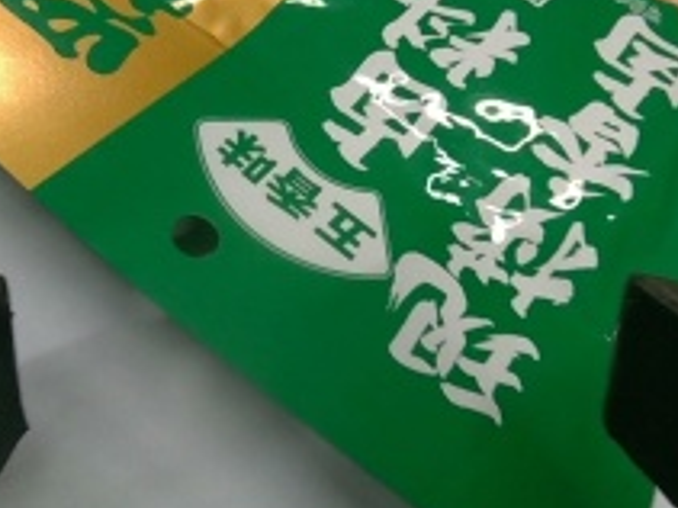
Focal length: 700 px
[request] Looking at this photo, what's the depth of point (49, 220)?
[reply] 0.121m.
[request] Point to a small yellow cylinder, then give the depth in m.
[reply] Not found.
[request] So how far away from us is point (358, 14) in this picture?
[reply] 0.153m.
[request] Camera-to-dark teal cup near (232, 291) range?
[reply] Not in frame.
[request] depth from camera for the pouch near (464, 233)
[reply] 0.138m.
